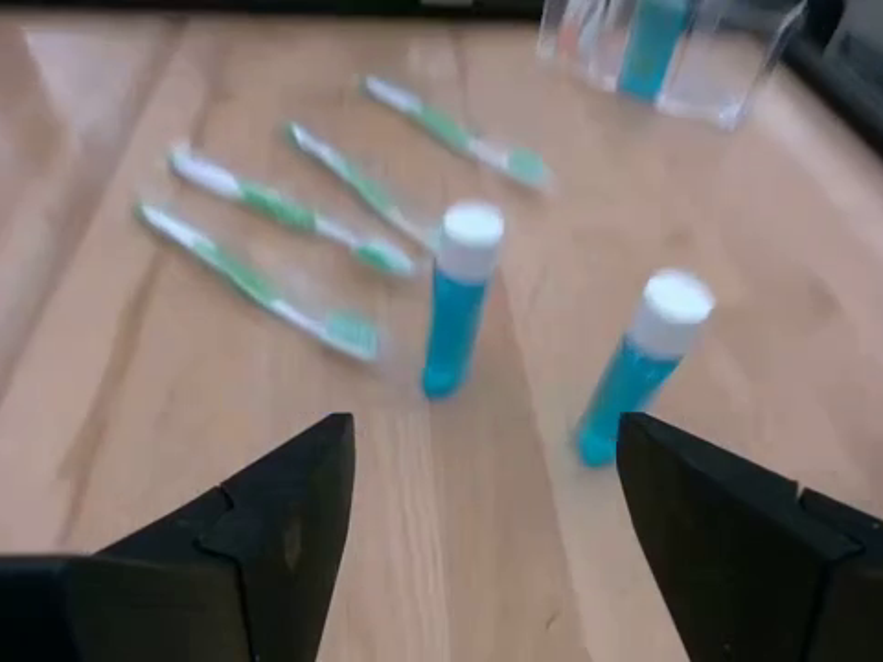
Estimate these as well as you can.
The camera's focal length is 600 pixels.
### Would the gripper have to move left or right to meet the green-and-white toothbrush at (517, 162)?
Right

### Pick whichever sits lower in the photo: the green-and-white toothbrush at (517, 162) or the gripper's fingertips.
The gripper's fingertips

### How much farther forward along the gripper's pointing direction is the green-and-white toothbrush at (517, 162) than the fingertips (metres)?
0.301 m

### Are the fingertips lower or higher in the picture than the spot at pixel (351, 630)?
Higher

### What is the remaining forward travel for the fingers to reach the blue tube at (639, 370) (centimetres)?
9.4 cm

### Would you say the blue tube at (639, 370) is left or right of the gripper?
Right

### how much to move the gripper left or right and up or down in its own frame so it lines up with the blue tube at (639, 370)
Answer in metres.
Right: 0.063 m / down: 0.029 m

